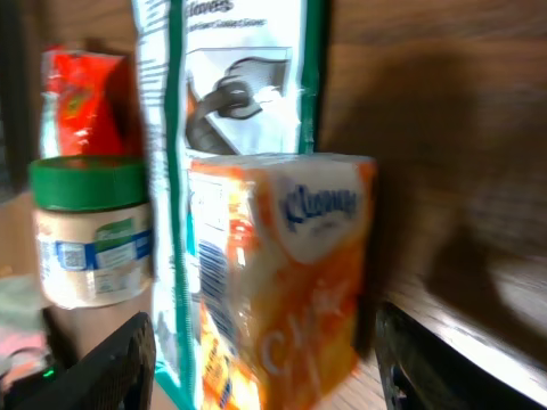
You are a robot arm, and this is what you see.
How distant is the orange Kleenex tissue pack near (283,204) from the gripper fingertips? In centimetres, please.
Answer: about 3.7 centimeters
